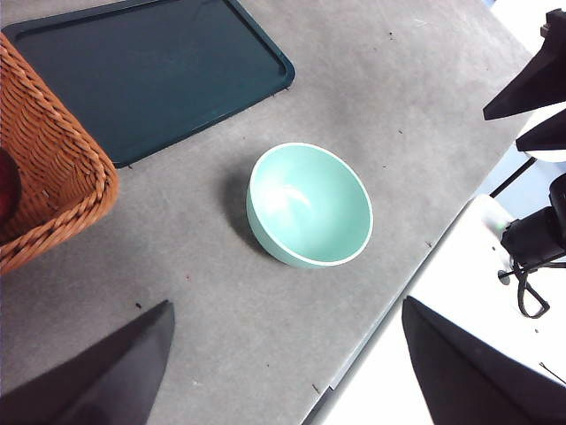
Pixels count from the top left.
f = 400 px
Calculate the gripper-frame translation, excluding approach, that aligns the gripper with the tray at <148, 73>.
[A] left 14.2cm, down 6.1cm [B] right 14.2cm, up 6.1cm [C] left 14.2cm, up 6.1cm [D] right 14.2cm, down 6.1cm

[C] left 14.2cm, up 6.1cm

How far is the tray at <148, 73> in front of your fingers, counting only the gripper's forward direction?
[A] 22.4cm [B] 32.1cm

[B] 32.1cm

Distance the end effector must still advance to draw even with the wicker basket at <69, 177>?
[A] 5.6cm [B] 17.5cm [C] 3.2cm [D] 9.9cm

[B] 17.5cm

Based on this wrist cam shot, is the wicker basket left of where the TCP is now?
[A] Yes [B] No

[A] Yes

Would the bowl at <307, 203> remain out ahead of the end effector after it moves 40cm forward?
[A] No [B] Yes

[A] No

